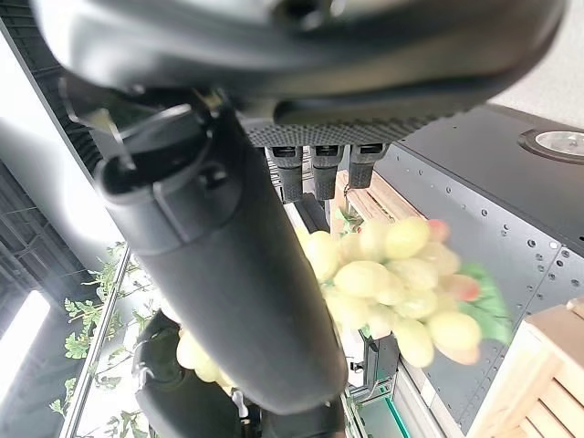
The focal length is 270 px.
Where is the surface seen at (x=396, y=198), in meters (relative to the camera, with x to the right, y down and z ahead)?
(0.285, -0.080, 0.748)

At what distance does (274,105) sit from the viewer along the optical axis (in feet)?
0.20

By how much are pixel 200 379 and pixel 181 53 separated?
7.19 inches

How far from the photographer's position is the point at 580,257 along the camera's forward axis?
380 millimetres

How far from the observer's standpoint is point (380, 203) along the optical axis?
0.75 metres

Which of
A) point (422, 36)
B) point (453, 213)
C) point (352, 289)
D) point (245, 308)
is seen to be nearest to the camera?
point (422, 36)

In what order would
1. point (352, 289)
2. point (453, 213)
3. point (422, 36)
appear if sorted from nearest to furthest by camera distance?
point (422, 36) → point (352, 289) → point (453, 213)

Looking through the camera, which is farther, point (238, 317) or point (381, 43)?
point (238, 317)

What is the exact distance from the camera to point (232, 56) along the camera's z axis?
0.154 feet

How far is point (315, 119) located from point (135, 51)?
37mm

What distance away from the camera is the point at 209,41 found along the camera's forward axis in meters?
0.04

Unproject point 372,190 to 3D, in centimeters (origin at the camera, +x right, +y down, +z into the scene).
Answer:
(23.5, -10.9, 79.8)

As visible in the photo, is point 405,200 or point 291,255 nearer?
point 291,255

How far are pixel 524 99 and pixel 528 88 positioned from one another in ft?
0.10

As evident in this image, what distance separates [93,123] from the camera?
0.06 metres

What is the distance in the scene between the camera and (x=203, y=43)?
0.149ft

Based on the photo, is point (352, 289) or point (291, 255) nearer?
point (291, 255)

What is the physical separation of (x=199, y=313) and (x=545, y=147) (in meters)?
0.81

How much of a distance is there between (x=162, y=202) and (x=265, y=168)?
0.02 meters

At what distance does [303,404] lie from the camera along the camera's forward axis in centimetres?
8.3

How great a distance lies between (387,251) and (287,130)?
0.10 metres

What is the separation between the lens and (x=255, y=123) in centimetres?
6.7

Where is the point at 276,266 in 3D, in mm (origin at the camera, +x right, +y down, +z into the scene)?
(-4, 9, 65)
